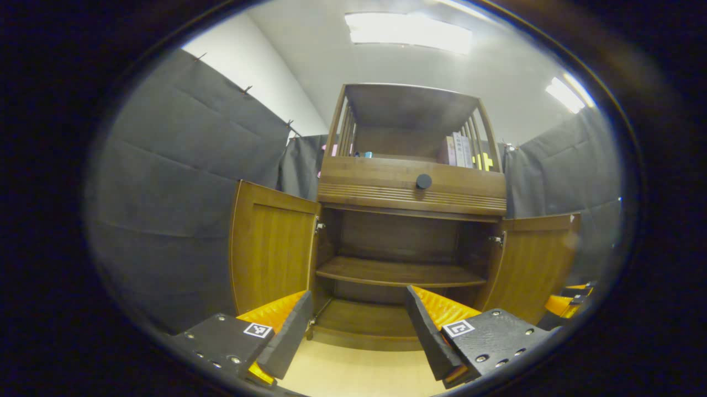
Judge whether the point at column 264, row 167 lies more than 10 ft away from the camera.
=> no
Find the distance between the point at column 264, row 167 and the point at column 283, row 146.
=> approximately 1.4 ft
Find the depth of the point at column 283, row 146.
=> approximately 6.0 ft
